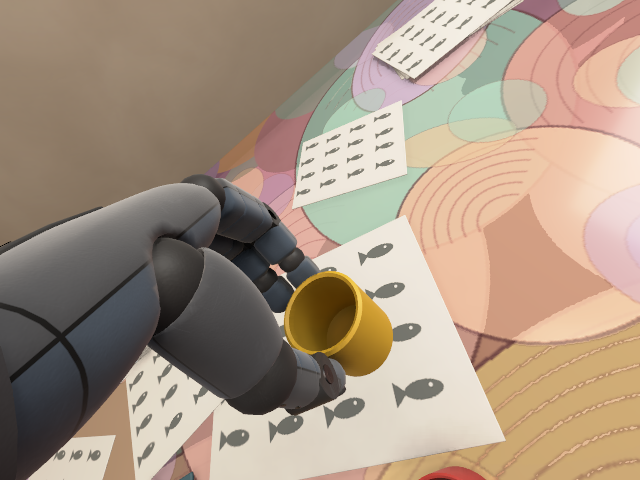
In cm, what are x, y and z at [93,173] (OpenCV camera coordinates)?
(-88.1, -25.9, 115.4)

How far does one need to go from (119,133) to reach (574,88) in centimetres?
130.0

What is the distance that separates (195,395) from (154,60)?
105.8 cm

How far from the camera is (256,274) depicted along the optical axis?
153 mm

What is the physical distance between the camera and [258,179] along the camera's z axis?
0.680m

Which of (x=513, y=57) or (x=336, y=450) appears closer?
(x=336, y=450)

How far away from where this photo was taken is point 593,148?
13.05 inches

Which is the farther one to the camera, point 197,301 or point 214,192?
point 214,192

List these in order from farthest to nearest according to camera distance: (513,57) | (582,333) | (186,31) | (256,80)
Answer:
1. (256,80)
2. (186,31)
3. (513,57)
4. (582,333)

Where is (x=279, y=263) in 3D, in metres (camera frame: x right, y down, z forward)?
(-0.021, 0.012, 0.155)

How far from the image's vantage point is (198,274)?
70 mm

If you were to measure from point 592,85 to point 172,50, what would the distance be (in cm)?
113.0

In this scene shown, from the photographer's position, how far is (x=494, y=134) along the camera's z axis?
40.7cm

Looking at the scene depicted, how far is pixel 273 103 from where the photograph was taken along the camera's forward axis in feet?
3.995

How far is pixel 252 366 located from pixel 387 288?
32.4 cm

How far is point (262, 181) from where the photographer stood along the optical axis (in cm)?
66.7

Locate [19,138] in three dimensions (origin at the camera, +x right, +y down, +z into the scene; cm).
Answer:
(-101.6, -34.3, 100.3)

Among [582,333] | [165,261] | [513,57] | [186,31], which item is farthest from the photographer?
[186,31]

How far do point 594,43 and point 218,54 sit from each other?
1.048 meters

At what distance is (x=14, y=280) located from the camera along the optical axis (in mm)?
44

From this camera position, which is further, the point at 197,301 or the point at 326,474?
the point at 326,474

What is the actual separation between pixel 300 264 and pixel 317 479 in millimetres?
298

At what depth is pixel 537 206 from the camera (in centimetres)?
33.4
